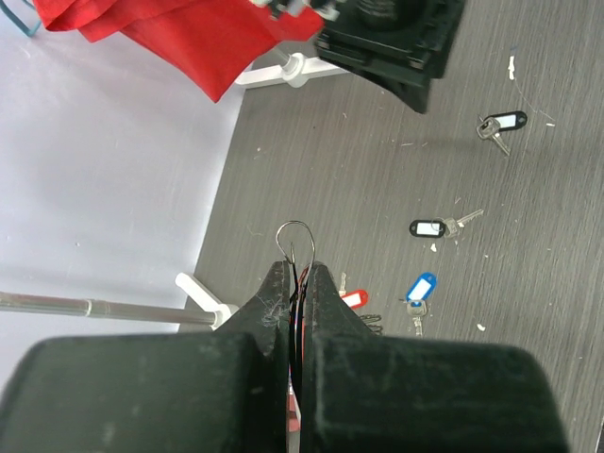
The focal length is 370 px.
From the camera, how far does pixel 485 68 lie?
46.1cm

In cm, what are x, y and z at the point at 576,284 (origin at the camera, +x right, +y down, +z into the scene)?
(26.7, 5.4, 35.6)

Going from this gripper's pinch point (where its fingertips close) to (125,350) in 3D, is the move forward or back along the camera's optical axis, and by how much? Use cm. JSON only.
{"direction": "back", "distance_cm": 11.5}

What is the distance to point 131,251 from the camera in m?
0.732

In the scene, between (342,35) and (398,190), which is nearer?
(342,35)

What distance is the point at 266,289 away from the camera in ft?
0.364

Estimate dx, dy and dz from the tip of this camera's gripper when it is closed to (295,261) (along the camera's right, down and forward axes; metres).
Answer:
(-0.008, 0.038, 0.461)

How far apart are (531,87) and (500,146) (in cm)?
7.4

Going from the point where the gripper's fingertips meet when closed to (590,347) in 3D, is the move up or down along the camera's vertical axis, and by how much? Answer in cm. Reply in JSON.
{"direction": "down", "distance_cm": 9.4}

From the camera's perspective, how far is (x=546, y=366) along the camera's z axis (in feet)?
1.176

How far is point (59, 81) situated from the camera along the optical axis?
1.983 ft

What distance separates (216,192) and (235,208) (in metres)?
0.086

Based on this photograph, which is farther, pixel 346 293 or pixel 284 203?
pixel 284 203

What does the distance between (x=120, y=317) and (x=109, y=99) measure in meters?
0.393

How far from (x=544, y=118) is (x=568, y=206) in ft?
0.342

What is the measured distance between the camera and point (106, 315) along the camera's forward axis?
0.513 meters

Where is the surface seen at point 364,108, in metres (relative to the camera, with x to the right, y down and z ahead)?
(0.098, -0.189, 0.580)

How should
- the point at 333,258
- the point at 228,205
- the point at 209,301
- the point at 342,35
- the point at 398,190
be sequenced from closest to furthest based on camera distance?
the point at 342,35 → the point at 398,190 → the point at 333,258 → the point at 209,301 → the point at 228,205

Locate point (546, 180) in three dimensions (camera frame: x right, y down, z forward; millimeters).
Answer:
(261, -51, 391)

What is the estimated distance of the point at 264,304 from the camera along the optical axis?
98 millimetres

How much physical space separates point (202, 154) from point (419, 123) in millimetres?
478

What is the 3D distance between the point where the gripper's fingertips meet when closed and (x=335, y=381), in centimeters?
11.6

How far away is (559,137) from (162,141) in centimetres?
65.8

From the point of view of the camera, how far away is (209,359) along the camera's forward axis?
0.112 feet

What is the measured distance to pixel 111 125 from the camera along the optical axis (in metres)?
0.670

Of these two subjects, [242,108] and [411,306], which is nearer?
[411,306]

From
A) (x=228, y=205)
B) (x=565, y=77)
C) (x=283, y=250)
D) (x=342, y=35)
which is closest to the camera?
(x=342, y=35)
